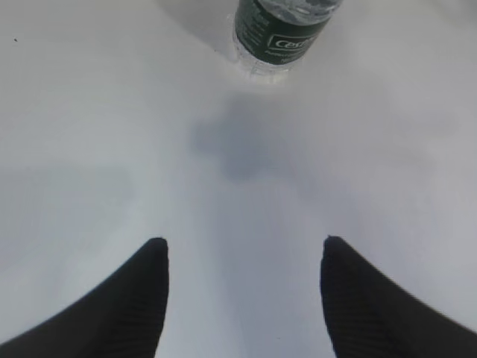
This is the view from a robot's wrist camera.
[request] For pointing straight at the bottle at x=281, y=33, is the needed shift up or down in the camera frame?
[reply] Up
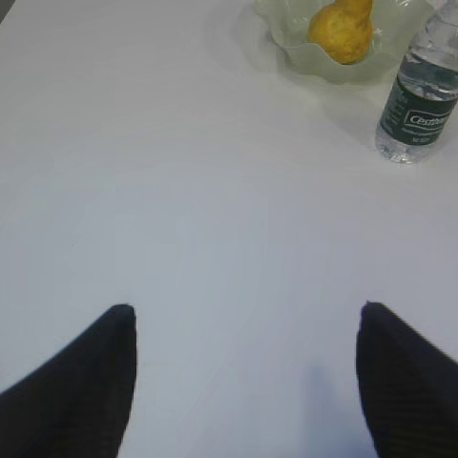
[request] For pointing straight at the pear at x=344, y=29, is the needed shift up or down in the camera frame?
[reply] Up
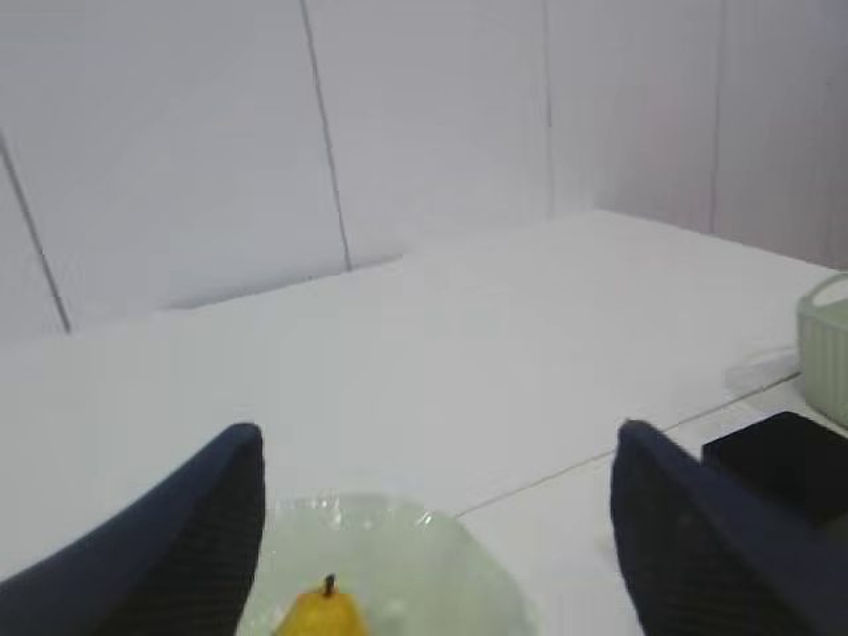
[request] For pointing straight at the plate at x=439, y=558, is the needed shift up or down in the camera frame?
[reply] Down
